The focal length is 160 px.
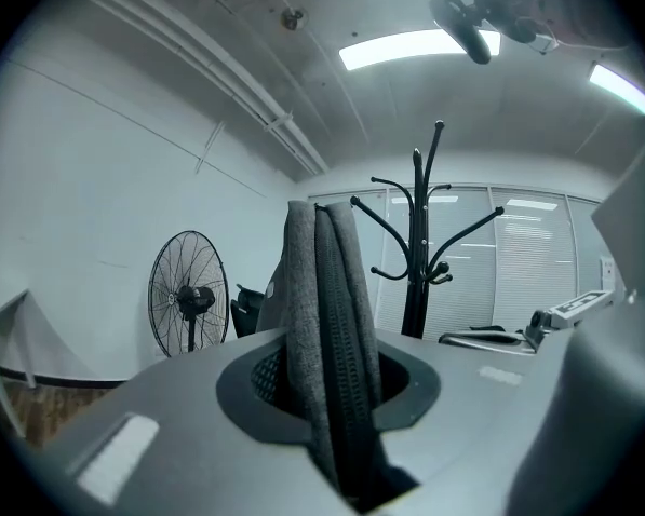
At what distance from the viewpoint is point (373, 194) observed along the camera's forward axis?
5.661ft

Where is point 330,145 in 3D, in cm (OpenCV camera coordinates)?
(11.4, -166.4, 209.0)

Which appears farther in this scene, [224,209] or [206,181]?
[224,209]

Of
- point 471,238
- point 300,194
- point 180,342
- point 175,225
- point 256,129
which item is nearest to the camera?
point 180,342

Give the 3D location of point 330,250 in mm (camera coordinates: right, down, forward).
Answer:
(4, -4, 96)

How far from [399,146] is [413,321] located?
6.986ft

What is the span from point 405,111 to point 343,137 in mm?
935

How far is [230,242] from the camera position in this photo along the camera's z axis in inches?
58.56

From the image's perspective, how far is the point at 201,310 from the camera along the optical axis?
0.791 metres

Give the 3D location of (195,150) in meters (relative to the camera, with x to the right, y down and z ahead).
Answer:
(-1.116, -0.924, 1.031)

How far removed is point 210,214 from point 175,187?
38.1cm

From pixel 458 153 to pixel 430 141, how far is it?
36.1 cm

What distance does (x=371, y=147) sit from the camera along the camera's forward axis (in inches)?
71.08

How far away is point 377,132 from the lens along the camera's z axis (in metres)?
1.772

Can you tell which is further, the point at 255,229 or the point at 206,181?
the point at 255,229

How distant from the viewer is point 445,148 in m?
1.361

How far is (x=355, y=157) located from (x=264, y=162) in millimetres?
1175

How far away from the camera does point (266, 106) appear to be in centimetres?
108.3

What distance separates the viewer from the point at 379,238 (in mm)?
1615

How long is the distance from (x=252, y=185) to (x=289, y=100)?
1.104m

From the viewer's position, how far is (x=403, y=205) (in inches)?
61.19

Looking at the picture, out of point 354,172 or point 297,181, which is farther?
point 297,181

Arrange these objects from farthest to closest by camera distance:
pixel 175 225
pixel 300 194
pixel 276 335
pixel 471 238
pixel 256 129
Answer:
pixel 300 194
pixel 256 129
pixel 471 238
pixel 175 225
pixel 276 335
